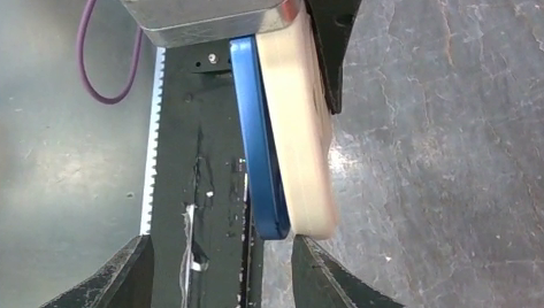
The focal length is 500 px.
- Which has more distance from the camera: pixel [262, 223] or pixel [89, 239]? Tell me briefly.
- The more distant is pixel [89, 239].
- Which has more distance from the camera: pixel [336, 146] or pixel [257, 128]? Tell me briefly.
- The more distant is pixel [336, 146].
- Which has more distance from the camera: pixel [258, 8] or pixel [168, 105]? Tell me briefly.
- The more distant is pixel [168, 105].
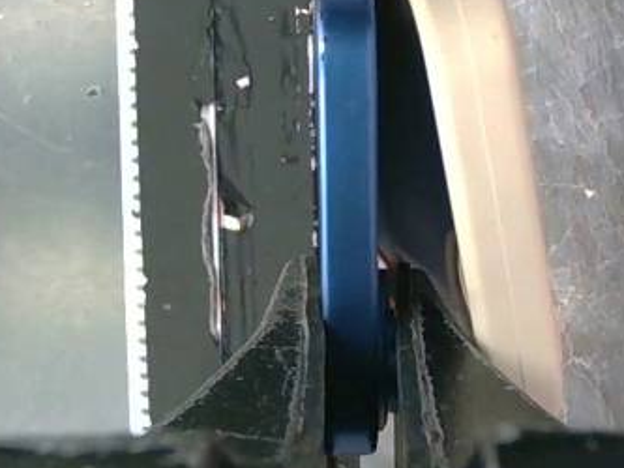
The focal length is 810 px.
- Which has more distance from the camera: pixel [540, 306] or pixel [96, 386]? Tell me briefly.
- The more distant is pixel [96, 386].
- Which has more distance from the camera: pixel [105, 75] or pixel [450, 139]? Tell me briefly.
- The more distant is pixel [105, 75].
